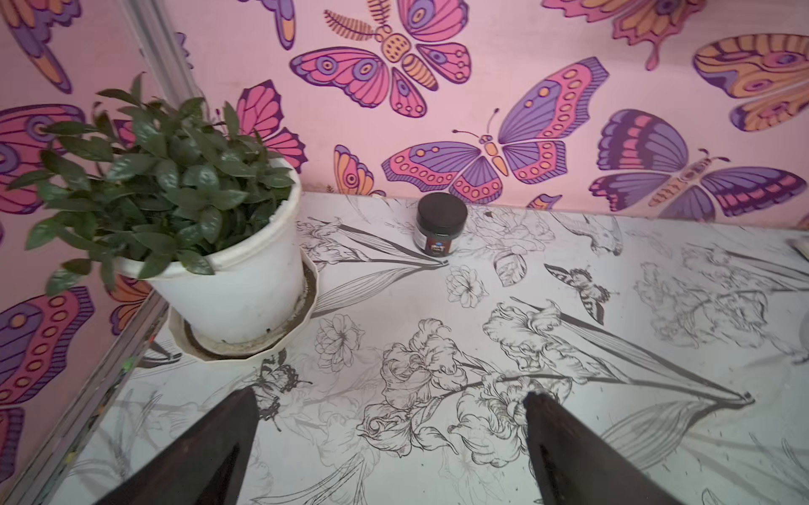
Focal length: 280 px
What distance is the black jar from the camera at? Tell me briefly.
About 0.379 m.

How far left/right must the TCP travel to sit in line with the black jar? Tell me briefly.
For the black jar: 0.062 m right.

